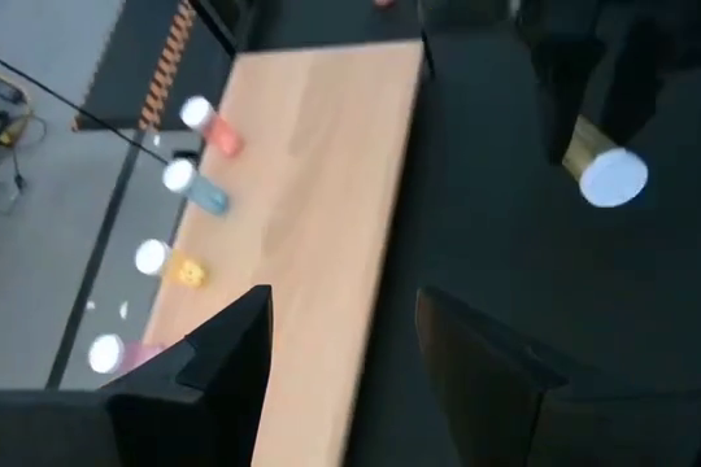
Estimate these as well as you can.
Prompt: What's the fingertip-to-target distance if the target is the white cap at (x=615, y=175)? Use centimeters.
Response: 17.3

